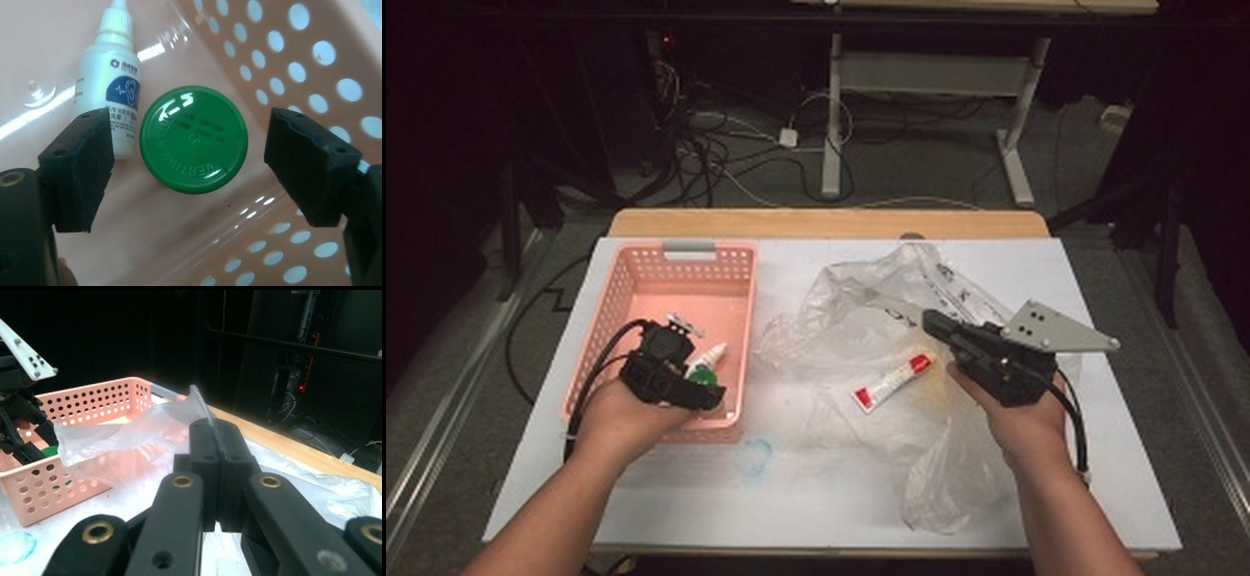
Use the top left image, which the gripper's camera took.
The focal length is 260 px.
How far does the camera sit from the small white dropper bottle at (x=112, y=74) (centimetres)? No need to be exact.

12

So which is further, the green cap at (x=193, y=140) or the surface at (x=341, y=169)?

green cap at (x=193, y=140)

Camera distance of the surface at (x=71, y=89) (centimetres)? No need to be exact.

14

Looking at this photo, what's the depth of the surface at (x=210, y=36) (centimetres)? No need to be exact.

14

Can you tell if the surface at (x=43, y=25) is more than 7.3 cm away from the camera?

Yes

